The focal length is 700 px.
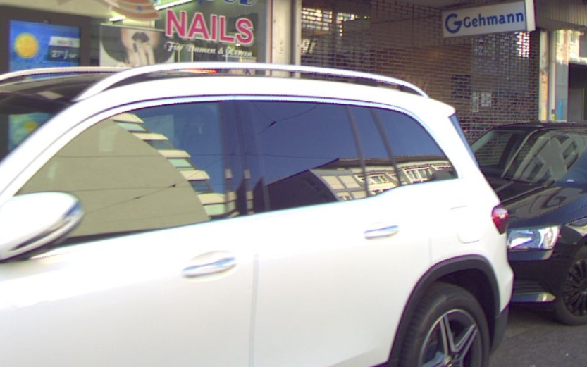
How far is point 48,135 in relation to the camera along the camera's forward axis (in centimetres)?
213

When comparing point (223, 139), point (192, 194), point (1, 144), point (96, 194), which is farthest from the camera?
point (192, 194)

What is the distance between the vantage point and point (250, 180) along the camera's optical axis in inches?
148

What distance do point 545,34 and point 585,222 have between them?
7754 mm

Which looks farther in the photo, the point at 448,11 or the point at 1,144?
the point at 448,11

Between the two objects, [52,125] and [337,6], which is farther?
[337,6]

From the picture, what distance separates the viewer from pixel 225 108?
266 centimetres

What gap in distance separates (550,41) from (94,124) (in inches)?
456

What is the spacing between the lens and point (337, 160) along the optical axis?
3.22m

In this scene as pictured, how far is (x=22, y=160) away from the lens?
6.77 feet

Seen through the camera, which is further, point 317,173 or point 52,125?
point 317,173

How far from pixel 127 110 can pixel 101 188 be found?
1.24 m

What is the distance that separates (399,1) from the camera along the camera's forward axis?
10037 millimetres

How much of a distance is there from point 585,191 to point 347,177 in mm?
3087

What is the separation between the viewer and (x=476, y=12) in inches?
369

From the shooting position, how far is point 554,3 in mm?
11039

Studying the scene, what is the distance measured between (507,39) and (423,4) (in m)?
1.65

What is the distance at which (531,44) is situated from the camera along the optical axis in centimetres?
1232

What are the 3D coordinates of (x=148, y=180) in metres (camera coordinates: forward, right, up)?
(3.32, -0.70, 0.01)

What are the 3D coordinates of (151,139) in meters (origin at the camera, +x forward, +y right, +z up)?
(2.37, -0.49, 0.15)

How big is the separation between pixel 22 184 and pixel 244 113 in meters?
1.43

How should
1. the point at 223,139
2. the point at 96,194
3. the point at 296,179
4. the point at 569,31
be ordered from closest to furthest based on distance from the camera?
1. the point at 223,139
2. the point at 296,179
3. the point at 96,194
4. the point at 569,31

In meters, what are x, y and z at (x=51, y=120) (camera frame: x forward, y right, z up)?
(2.11, -0.75, 0.19)
